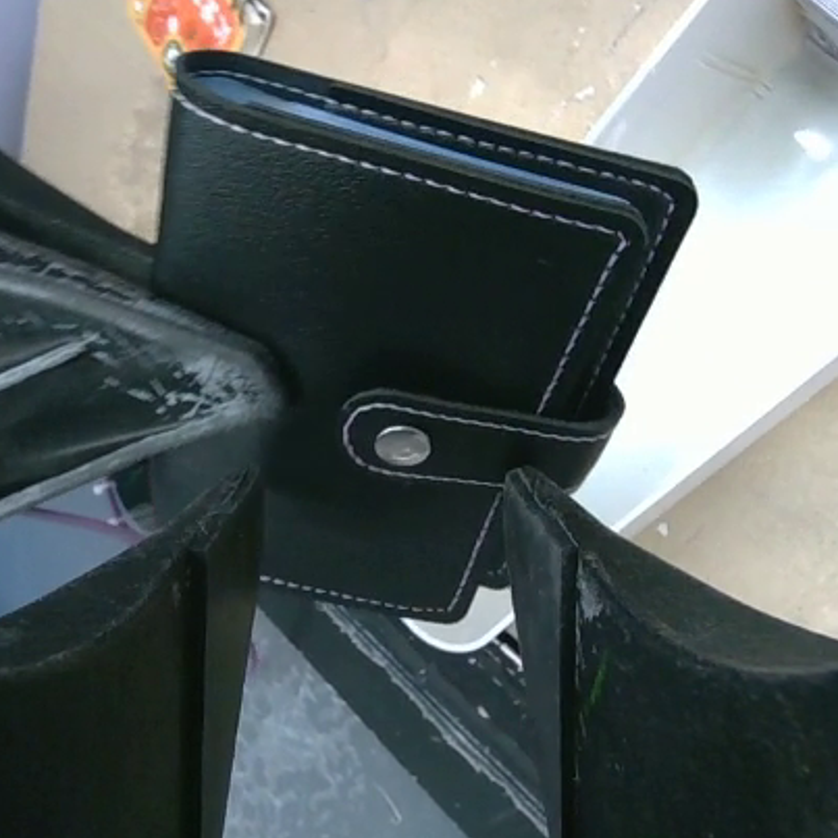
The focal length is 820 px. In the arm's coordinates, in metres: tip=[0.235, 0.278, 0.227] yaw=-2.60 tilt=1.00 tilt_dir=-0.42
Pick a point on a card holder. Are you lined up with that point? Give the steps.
Card holder: pixel (448, 302)
Going straight down, the gripper lands at: (383, 482)
Offset right in the picture ~ 0.022 m
Offset up in the picture ~ 0.033 m
Picture right, in the arm's axes = (cos(yaw), sin(yaw)) = (cos(-2.60), sin(-2.60)) = (-0.857, -0.516)
Picture up, in the arm's axes = (-sin(yaw), cos(yaw)) = (0.516, -0.857)
Move = offset right * picture right + offset up * picture up = 0.022 * (-0.857, -0.516) + 0.033 * (0.516, -0.857) = (-0.002, -0.040) m
New position = tip + move = (0.235, 0.278) + (-0.002, -0.040) = (0.233, 0.238) m
Length of the move = sqrt((-0.002)**2 + (-0.040)**2) = 0.040 m
Lined up (within 0.02 m)? 0.040 >= 0.02, so no
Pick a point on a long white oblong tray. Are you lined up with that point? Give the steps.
Long white oblong tray: pixel (836, 227)
Going straight down, the gripper lands at: (383, 482)
Offset right in the picture ~ 0.023 m
Offset up in the picture ~ 0.055 m
Picture right, in the arm's axes = (cos(yaw), sin(yaw)) = (cos(-2.60), sin(-2.60)) = (-0.857, -0.516)
Picture up, in the arm's axes = (-sin(yaw), cos(yaw)) = (0.516, -0.857)
Move = offset right * picture right + offset up * picture up = 0.023 * (-0.857, -0.516) + 0.055 * (0.516, -0.857) = (0.009, -0.059) m
New position = tip + move = (0.235, 0.278) + (0.009, -0.059) = (0.244, 0.219) m
Length of the move = sqrt(0.009**2 + (-0.059)**2) = 0.060 m
Lined up (within 0.02 m)? 0.060 >= 0.02, so no
